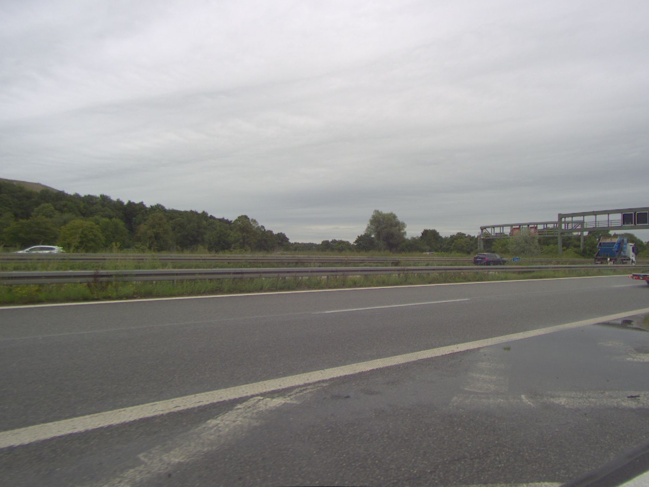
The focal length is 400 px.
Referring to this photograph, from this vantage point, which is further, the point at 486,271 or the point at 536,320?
the point at 486,271

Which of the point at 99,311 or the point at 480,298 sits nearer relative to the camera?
the point at 99,311

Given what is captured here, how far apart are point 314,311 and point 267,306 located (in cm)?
125

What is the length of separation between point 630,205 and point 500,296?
65334 millimetres

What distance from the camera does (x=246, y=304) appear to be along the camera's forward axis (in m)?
9.87

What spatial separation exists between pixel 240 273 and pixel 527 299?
9.27m

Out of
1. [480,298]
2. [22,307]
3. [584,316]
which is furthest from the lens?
[480,298]

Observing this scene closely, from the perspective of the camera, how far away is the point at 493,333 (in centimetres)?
723

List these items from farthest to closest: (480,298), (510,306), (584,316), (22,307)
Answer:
1. (480,298)
2. (510,306)
3. (584,316)
4. (22,307)

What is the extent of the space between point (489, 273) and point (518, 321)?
14602 mm

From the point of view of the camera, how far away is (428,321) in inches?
321

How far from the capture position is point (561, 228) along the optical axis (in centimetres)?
7013

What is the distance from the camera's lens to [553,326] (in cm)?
798

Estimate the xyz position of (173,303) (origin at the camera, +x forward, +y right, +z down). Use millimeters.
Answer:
(9651, -3637, 1397)

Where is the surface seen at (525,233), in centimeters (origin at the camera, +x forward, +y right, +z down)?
(5879, 2966, -146)

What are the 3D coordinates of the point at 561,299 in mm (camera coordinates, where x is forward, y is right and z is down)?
(12548, 7489, 1688)

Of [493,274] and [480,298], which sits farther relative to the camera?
[493,274]

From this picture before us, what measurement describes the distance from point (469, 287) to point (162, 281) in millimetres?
10997

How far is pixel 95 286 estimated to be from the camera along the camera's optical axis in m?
10.8

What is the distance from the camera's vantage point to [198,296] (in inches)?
429

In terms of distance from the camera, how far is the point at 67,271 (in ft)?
35.0

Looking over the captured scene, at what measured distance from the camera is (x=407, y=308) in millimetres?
9857

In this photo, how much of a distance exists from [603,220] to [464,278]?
5863cm
